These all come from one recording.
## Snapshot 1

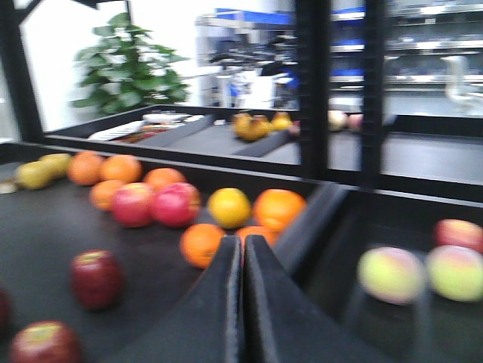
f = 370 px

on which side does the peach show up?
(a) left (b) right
b
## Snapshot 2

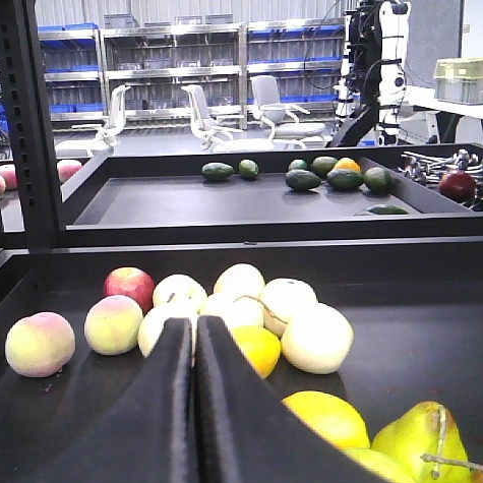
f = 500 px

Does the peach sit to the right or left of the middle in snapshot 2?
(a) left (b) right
a
